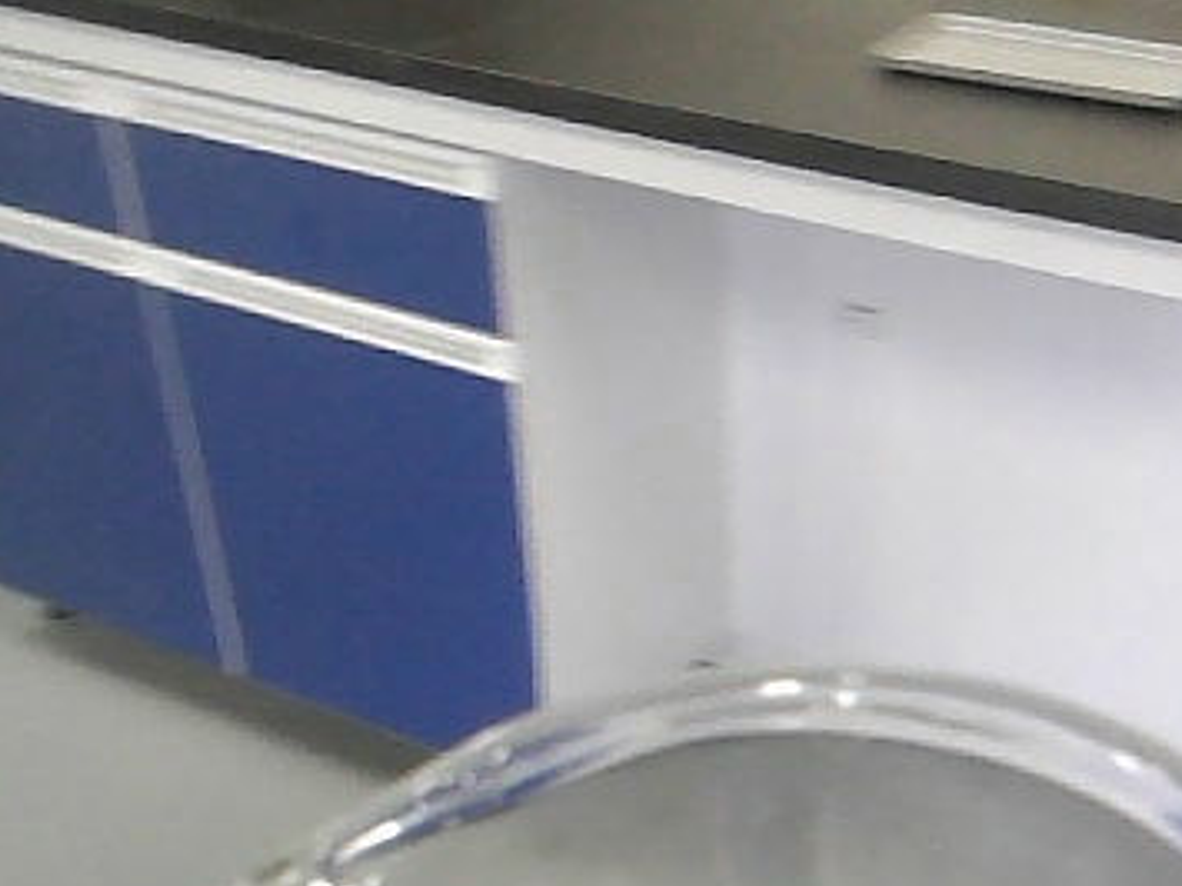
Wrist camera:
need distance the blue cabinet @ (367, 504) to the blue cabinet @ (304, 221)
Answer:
Straight line: 10.2in.
